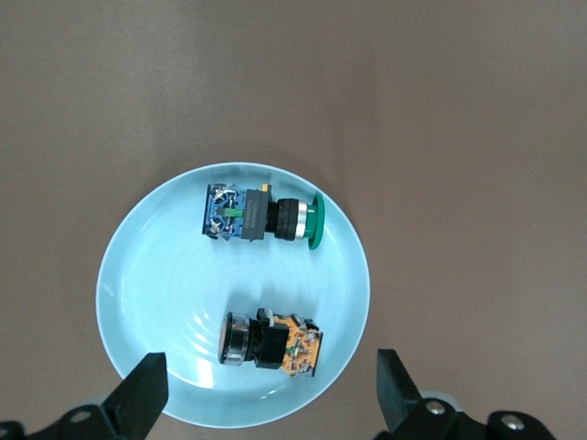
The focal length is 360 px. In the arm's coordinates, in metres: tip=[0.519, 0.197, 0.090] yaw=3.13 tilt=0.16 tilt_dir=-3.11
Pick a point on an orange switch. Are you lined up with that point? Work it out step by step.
Orange switch: at (271, 342)
Spot straight below the gripper: (260, 298)
Error right in the image ≈ 0.005 m
Error up in the image ≈ -0.023 m
Image right, in the arm's axes = (cos(yaw), sin(yaw)) = (cos(3.13), sin(3.13)) = (-1.000, 0.012)
Image up, in the arm's axes = (-sin(yaw), cos(yaw)) = (-0.012, -1.000)
Move = error right * image right + error up * image up = 0.005 * (-1.000, 0.012) + (-0.023) * (-0.012, -1.000) = (-0.005, 0.023) m
New position = tip + move = (0.519, 0.197) + (-0.005, 0.023) = (0.514, 0.220) m
Distance to move = sqrt((-0.005)^2 + 0.023^2) = 0.024 m
Lined up (within 0.02 m)? 0.024 >= 0.02, so no
